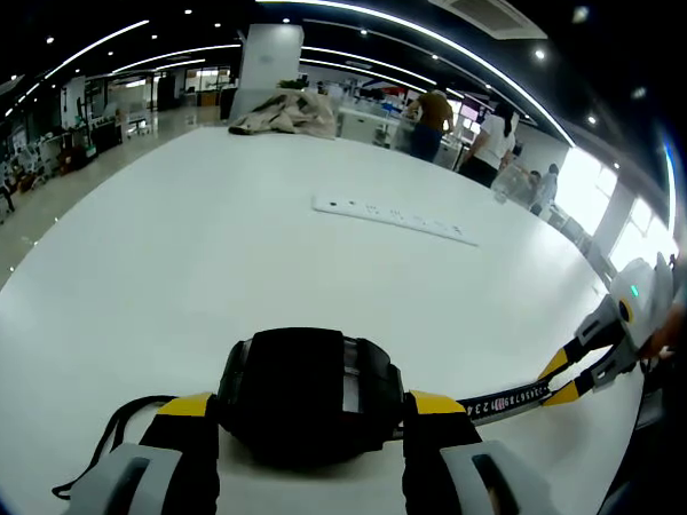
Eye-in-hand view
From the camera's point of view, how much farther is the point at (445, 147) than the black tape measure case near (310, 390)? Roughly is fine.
114 inches

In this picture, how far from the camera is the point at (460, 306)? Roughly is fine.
10 inches

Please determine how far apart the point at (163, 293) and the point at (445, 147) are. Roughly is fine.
142 inches

